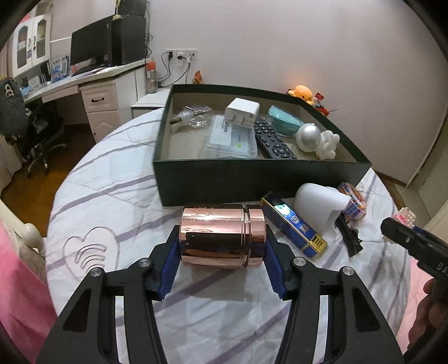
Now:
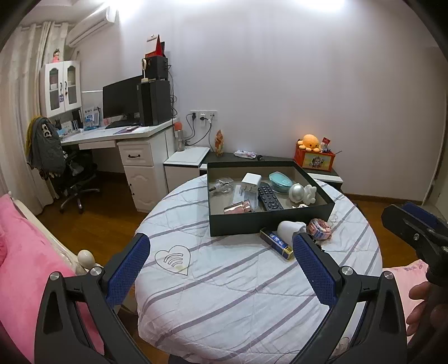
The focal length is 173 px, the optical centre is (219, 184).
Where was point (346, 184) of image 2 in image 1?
hidden
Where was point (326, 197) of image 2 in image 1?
[356, 152]
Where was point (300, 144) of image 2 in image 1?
[291, 94]
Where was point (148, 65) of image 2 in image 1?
[122, 1]
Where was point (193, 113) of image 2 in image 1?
[170, 52]
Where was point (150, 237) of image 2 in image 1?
[62, 209]
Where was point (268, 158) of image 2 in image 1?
hidden
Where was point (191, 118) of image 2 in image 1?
[168, 57]
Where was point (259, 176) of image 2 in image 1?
[256, 105]
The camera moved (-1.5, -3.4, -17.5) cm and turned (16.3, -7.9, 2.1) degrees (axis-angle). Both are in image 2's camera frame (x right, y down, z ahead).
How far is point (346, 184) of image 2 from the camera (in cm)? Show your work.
Same point in image 1: hidden, so can't triangulate
Depth by eye ≈ 152.3 cm
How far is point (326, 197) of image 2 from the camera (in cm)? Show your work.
Same point in image 1: (356, 152)
Lens distortion: too large to triangulate
Depth by eye ≈ 35.2 cm
